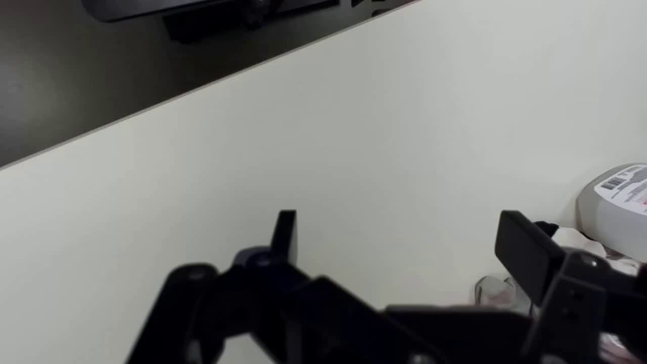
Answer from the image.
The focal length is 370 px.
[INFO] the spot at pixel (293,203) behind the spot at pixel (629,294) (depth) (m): 0.330
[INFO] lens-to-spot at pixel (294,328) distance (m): 0.096
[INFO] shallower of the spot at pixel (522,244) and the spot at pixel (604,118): spot at pixel (522,244)
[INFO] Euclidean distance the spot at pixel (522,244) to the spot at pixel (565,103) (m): 0.475
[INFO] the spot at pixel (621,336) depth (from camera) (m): 0.116
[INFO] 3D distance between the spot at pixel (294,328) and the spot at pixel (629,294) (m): 0.099
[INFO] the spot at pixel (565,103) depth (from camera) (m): 0.514
